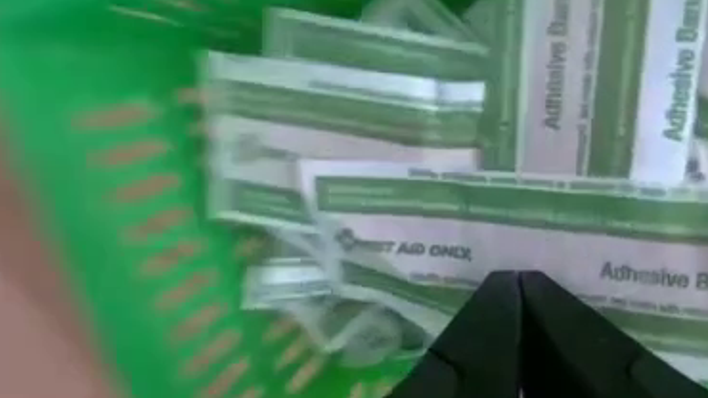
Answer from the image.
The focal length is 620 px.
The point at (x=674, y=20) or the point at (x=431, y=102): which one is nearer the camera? the point at (x=674, y=20)
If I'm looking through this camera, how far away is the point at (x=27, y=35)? Roughly 10.6 cm.
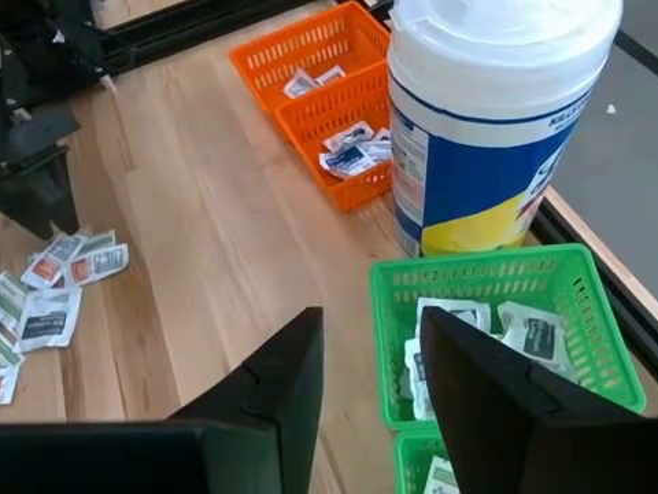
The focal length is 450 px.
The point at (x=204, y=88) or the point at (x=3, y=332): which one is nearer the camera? the point at (x=3, y=332)
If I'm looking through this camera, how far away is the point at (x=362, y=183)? Roughly 37.9 cm.
